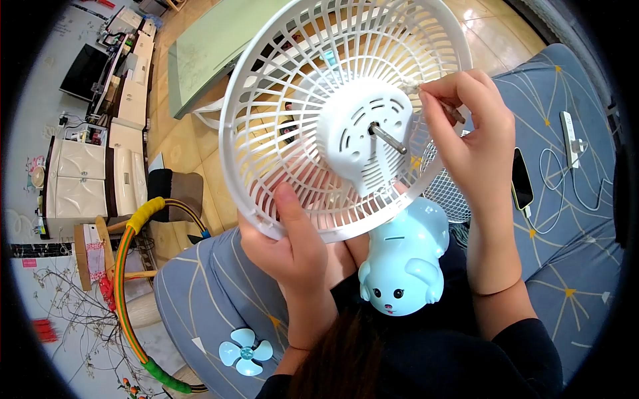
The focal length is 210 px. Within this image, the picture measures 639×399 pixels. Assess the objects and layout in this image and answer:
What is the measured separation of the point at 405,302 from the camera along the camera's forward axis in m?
0.222

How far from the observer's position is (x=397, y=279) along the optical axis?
22.1 cm

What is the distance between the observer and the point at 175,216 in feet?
2.804

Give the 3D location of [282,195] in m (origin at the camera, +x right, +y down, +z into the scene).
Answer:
(-0.026, -0.002, 0.155)

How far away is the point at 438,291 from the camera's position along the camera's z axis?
0.218 metres

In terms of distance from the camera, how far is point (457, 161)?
0.397 ft

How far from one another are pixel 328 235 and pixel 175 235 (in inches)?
54.96

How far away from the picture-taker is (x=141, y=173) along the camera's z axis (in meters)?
1.104

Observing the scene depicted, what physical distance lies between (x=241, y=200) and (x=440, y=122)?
15.1 cm

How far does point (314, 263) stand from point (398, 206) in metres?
0.123

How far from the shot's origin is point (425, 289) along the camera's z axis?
0.216 meters

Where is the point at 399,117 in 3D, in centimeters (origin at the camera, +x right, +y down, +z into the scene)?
(7.0, -6.7, 15.3)

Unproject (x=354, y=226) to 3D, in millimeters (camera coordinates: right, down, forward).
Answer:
(41, 32, 216)

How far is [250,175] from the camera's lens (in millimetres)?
132

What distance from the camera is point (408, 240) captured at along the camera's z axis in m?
0.250

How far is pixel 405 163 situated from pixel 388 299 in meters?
0.168
